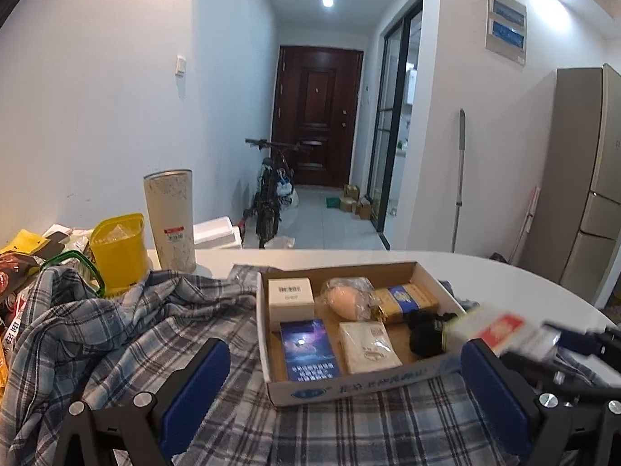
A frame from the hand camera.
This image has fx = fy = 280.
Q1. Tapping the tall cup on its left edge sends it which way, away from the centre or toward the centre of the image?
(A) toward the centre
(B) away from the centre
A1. A

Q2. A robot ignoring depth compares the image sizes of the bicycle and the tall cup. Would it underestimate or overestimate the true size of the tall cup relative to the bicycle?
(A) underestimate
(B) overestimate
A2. B

